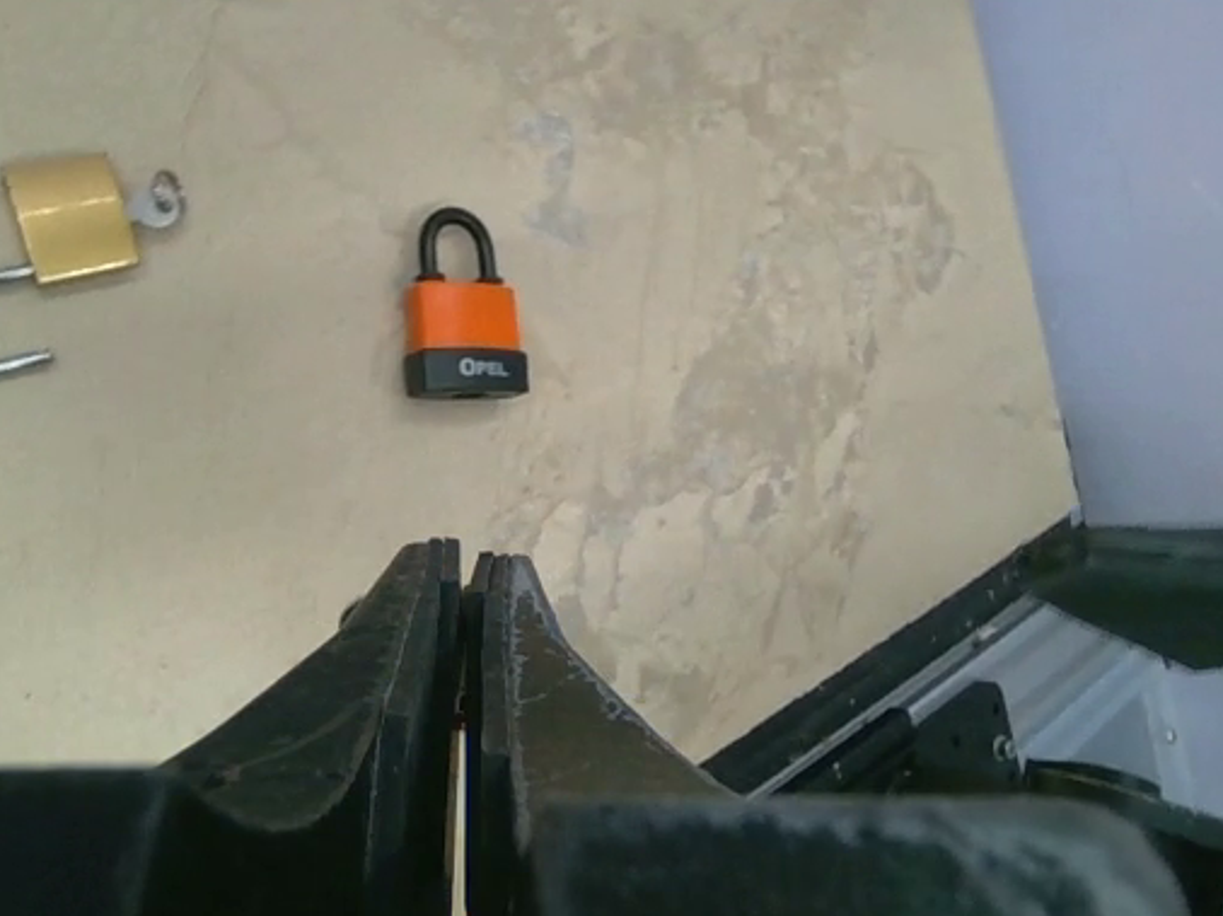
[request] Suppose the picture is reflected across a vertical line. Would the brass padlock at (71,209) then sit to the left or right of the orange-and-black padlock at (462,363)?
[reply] Right.
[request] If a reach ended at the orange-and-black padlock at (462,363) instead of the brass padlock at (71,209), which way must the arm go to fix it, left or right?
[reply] Left.
